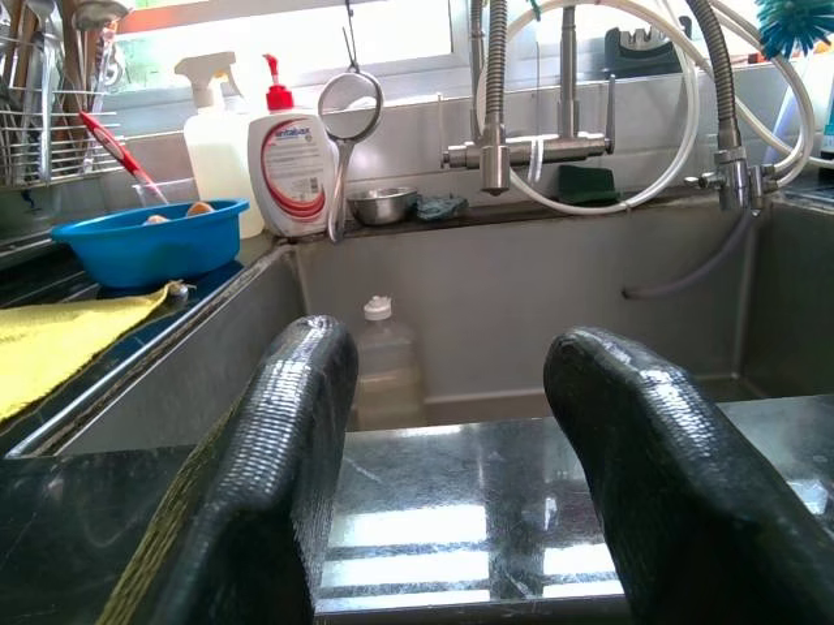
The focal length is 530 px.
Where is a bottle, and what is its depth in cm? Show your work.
Pixel: (215, 133)
Edges: (187, 151), (246, 143)
Size in pixels = √((246 − 187)² + (151 − 143)²) = 60 px
Physical size ≈ 6.8 cm
Depth = focal length × physical size ÷ size in pixels = 530 × 6.8 ÷ 60 = 60.1 cm
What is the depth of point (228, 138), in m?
0.56
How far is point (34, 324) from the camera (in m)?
0.37
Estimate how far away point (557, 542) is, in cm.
13.0
